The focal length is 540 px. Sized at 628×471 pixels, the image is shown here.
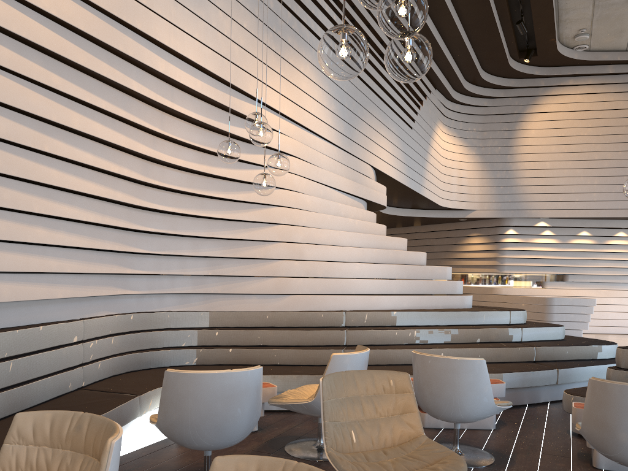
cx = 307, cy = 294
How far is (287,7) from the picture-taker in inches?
214

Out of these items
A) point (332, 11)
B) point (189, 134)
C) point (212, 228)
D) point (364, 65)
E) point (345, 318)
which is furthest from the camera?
point (332, 11)

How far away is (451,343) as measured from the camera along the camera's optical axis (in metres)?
6.05

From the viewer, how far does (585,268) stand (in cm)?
1306

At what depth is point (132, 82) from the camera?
3.69 meters

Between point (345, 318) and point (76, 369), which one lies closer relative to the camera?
point (76, 369)

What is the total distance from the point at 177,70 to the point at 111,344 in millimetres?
2278

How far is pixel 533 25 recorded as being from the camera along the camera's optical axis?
9.90 metres

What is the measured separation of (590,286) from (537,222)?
7.70 ft

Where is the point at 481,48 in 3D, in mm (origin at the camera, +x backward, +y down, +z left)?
(-10528, -4775, -3388)

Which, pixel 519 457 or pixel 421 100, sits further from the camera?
pixel 421 100

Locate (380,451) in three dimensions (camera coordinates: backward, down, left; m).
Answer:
(-2.85, 0.83, -0.38)

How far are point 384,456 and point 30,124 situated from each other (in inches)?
107

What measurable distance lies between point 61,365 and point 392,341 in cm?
327

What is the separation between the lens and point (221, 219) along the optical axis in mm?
5305

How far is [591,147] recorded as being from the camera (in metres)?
11.9

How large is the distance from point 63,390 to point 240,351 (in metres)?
1.82

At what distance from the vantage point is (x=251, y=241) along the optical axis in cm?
539

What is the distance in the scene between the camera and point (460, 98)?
1203 cm

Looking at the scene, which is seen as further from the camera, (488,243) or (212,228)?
(488,243)

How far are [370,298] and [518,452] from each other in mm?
2441

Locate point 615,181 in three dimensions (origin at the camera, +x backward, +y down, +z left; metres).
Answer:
(-11.82, -2.47, -6.73)

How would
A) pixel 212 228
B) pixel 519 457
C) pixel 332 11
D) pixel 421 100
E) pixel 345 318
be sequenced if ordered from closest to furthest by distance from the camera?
pixel 519 457
pixel 212 228
pixel 345 318
pixel 332 11
pixel 421 100
